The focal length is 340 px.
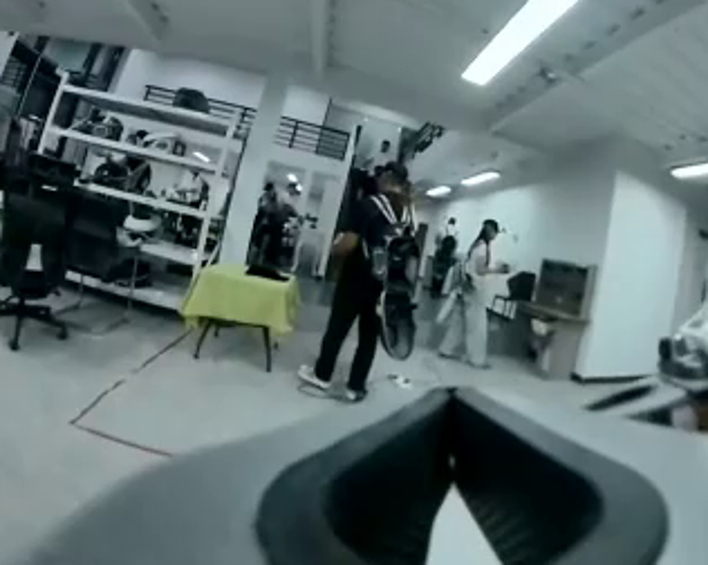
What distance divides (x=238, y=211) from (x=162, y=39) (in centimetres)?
245.1

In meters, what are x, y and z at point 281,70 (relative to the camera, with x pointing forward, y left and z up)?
(3.565, 0.961, 2.448)

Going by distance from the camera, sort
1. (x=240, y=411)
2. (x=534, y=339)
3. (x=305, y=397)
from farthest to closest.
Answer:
1. (x=534, y=339)
2. (x=305, y=397)
3. (x=240, y=411)

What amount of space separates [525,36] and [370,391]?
2.867m

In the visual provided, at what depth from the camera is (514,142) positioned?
12.729 feet

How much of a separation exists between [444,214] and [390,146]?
4.372 feet

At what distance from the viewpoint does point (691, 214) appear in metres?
3.137

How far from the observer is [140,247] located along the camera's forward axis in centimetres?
306.9

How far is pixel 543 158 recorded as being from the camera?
422.7cm

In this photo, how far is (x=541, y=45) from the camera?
2.192 metres

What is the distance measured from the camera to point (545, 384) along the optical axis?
3286 mm

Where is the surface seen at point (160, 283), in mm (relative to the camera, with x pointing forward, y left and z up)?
(3469, 2025, -55)

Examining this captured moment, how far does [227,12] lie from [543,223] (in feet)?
15.605

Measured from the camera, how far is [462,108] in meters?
3.708

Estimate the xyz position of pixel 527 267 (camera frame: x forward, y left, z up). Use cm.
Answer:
(447.1, -249.9, 16.0)

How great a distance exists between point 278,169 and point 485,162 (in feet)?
10.365

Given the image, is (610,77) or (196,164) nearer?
(610,77)

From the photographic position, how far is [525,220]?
14.985 ft

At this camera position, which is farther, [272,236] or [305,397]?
[272,236]

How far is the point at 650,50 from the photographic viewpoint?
1.636m

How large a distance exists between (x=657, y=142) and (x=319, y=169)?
479.5 cm

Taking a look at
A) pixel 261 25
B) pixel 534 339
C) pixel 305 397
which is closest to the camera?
pixel 305 397
